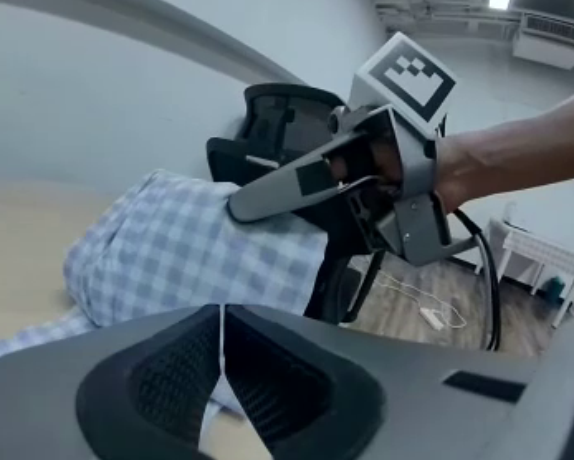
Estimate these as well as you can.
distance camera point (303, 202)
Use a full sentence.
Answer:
The estimated depth of point (303, 202) from the camera is 161mm.
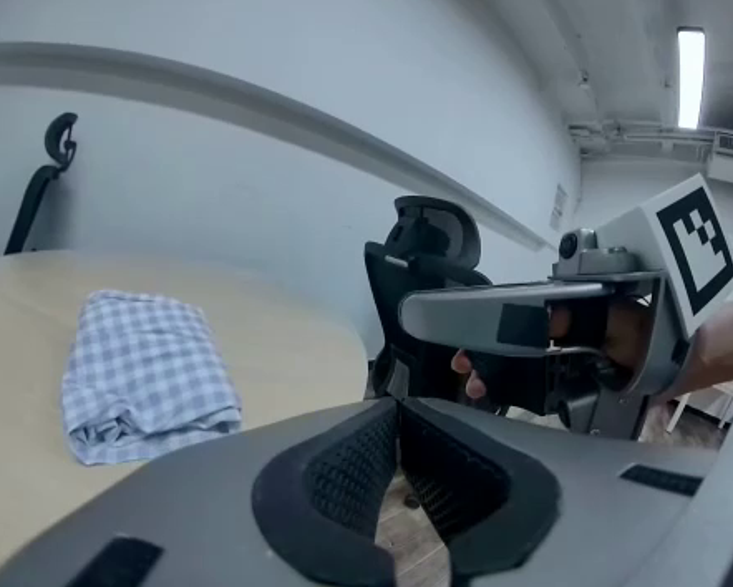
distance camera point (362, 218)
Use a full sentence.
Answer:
The estimated depth of point (362, 218) from the camera is 1462mm.
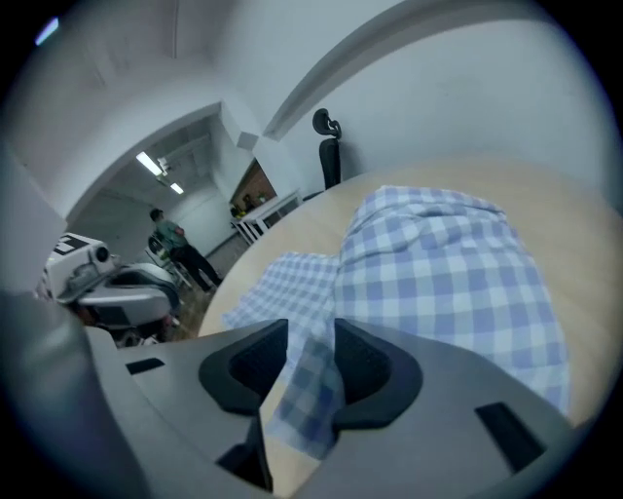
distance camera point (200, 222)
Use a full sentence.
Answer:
The estimated depth of point (200, 222) from the camera is 4876mm.
